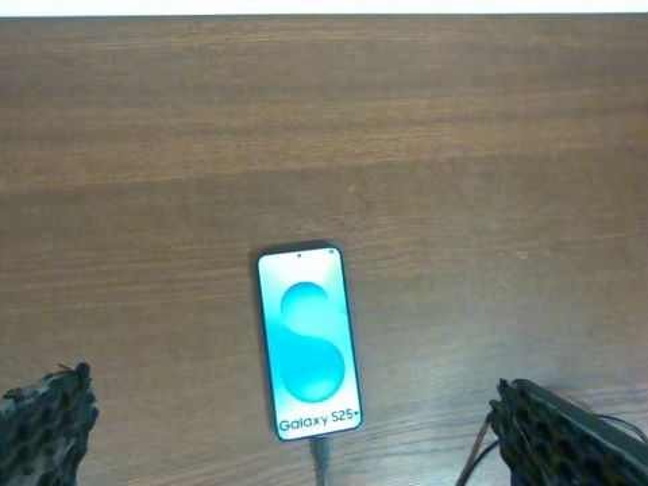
how far the phone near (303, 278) from gripper fingers
(in inches)
11.1

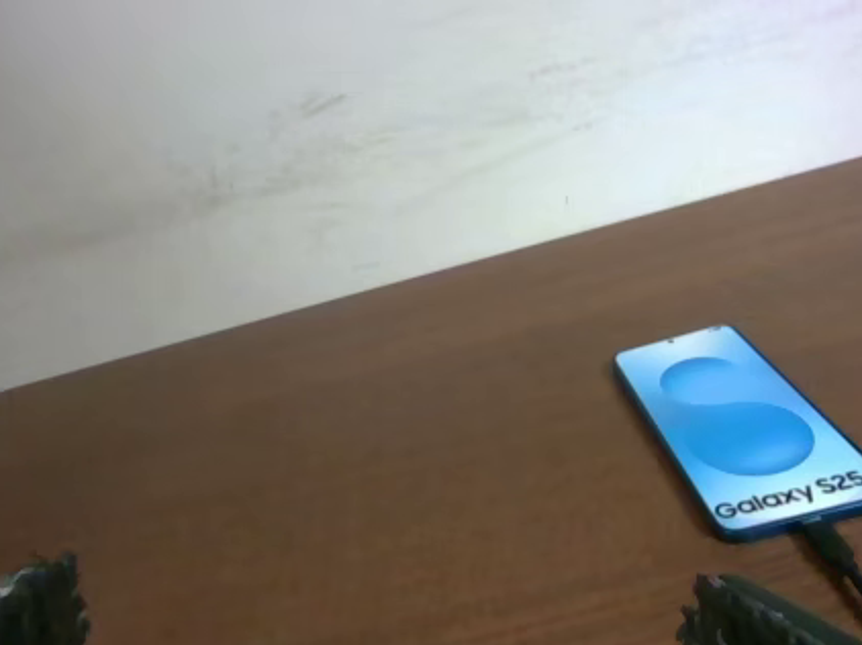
how far the phone from gripper fingers
(in inches)
10.8

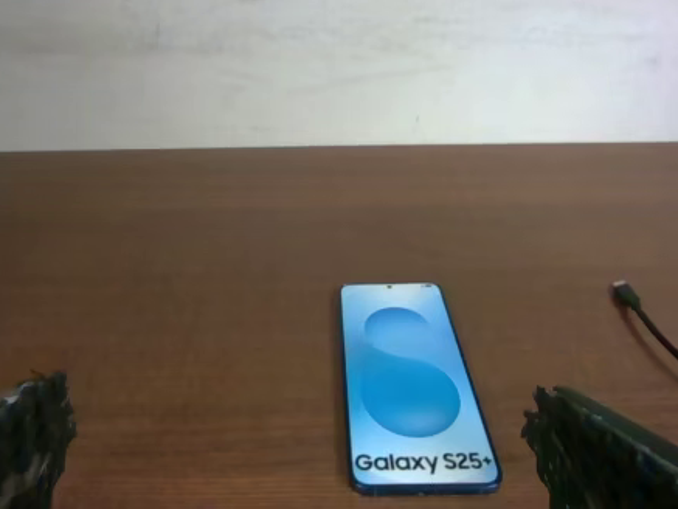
how far the phone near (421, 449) from gripper fingers
(in inches)
7.7

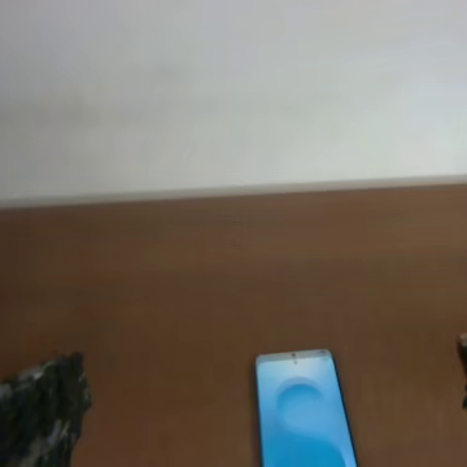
how far the phone from gripper fingers
(in inches)
11.3

